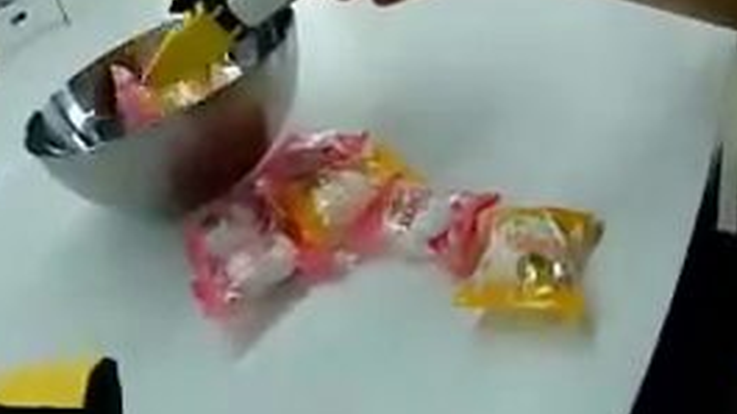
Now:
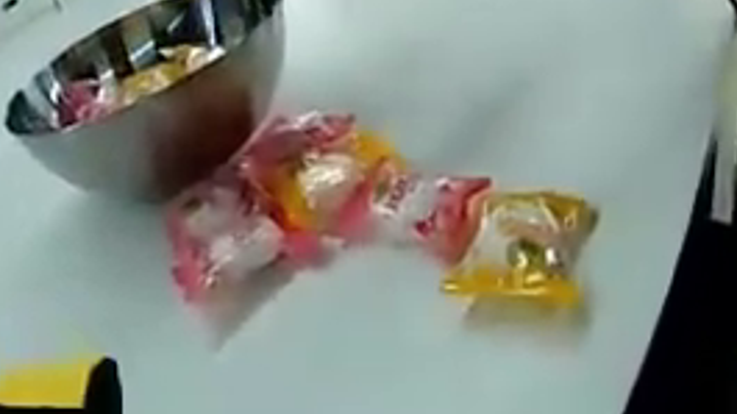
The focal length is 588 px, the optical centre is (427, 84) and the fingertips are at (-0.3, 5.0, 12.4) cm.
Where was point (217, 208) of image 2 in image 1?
[234, 225]
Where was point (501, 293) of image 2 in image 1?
[511, 305]
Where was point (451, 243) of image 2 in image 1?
[463, 257]
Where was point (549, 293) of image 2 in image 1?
[556, 304]
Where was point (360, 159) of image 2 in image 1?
[373, 176]
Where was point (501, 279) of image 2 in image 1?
[511, 291]
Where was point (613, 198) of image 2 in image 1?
[617, 213]
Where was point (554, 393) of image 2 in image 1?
[561, 400]
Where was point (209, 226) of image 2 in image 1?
[227, 243]
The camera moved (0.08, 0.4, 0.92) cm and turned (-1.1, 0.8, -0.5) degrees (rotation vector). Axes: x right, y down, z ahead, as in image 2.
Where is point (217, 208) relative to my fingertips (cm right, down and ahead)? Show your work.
Same point in image 1: (234, 225)
Lens distortion: too large to triangulate
Depth by eye ≈ 29.1 cm
Right of the camera ≈ -11.1 cm
Down from the camera ≈ 6.5 cm
From the fingertips = (right, down, depth) − fingertips = (-11.1, 6.5, 29.1) − (-0.3, 5.0, 12.4) = (-10.8, 1.5, 16.7) cm
Would closing now pinch that exact spot? no
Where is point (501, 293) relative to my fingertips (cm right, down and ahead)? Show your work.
Same point in image 1: (511, 305)
Lens distortion: small
Corrected for the turn = (511, 305) rotated by (1.1, -0.8, 0.5) degrees = (500, 292)
Shift in x = 500 − 501 = -1 px, too small to triangulate
Depth by eye ≈ 21.0 cm
Right of the camera ≈ 2.8 cm
Down from the camera ≈ 7.8 cm
From the fingertips = (right, down, depth) − fingertips = (2.8, 7.8, 21.0) − (-0.3, 5.0, 12.4) = (3.1, 2.8, 8.6) cm
Would closing now pinch that exact spot? no
